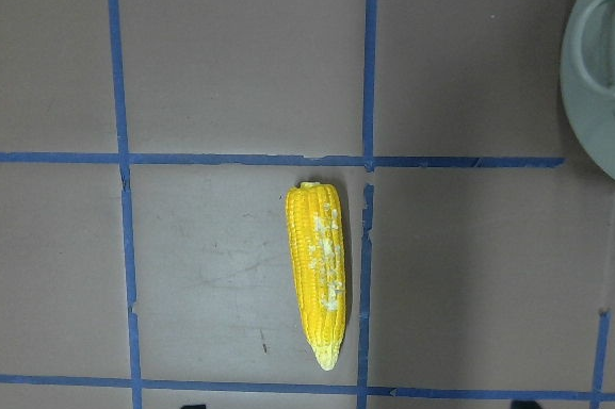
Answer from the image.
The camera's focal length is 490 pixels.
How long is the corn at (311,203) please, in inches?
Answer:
Approximately 7.4 in.
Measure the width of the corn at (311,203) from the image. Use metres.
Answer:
Approximately 0.048 m.
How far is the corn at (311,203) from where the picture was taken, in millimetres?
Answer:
Its depth is about 454 mm.
